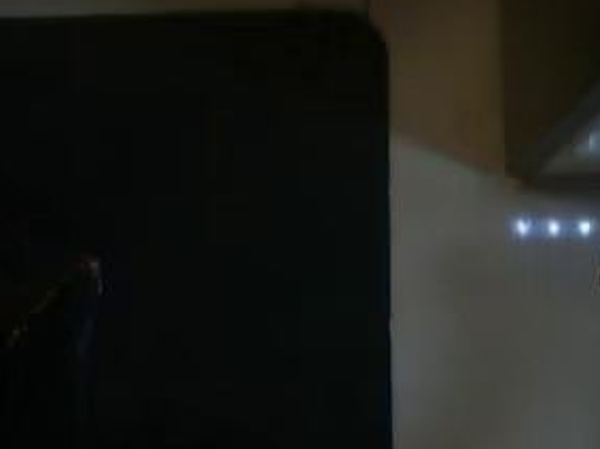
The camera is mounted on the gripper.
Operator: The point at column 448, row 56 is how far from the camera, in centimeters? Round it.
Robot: 72cm
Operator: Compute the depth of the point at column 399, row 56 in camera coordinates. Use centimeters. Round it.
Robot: 72cm
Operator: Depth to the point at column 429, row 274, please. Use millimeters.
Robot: 686mm
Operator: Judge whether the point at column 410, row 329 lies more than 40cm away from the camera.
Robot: Yep
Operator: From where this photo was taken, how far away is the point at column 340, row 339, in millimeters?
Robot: 681mm
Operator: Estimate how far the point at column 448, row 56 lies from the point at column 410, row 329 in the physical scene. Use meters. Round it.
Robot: 0.23m
